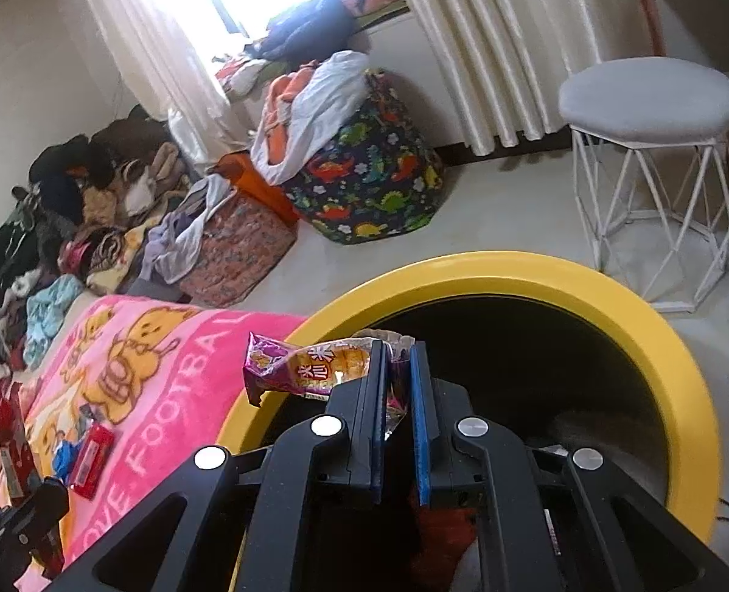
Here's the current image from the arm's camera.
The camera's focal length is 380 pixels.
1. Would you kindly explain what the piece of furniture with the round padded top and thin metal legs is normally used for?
It is normally used for sitting on.
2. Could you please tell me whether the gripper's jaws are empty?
No, they're not.
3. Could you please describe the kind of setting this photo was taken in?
It appears to be a cluttered room in a home, with piles of clothes and curtains by a window.
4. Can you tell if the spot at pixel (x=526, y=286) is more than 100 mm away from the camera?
yep
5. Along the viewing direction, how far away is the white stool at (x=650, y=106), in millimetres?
375 mm
